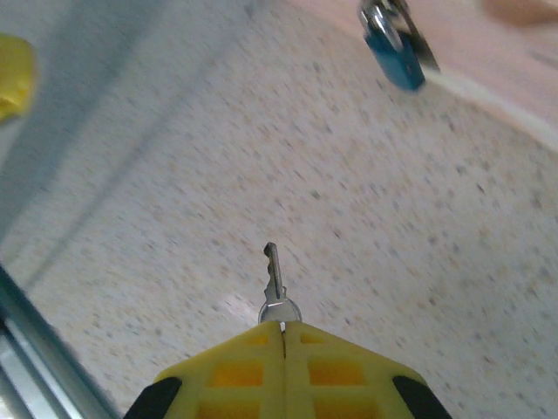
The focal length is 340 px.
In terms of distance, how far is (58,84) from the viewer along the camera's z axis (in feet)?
1.043

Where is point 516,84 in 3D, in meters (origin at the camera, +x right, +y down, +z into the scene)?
(0.080, -0.044, 0.115)

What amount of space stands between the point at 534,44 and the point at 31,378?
375mm

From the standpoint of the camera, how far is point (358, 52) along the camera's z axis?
0.185 metres

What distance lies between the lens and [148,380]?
0.221m

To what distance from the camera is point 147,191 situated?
0.245 m

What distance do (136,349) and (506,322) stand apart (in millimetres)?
216

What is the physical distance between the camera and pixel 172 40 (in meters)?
0.254

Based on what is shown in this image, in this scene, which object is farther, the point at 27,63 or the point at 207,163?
the point at 207,163

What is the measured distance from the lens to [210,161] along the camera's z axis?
0.727 feet

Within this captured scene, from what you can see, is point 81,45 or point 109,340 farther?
point 81,45

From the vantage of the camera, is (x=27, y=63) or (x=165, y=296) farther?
(x=165, y=296)

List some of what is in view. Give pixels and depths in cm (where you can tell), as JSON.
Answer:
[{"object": "padlock", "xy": [394, 48], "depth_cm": 13.5}, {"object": "key", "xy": [274, 278]}]

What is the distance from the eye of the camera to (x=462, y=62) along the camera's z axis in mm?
126

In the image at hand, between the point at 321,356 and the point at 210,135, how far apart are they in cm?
18.2

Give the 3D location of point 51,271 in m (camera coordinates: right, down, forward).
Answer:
(-0.193, 0.050, 0.284)

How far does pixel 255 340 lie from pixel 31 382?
298 mm

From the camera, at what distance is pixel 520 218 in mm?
142
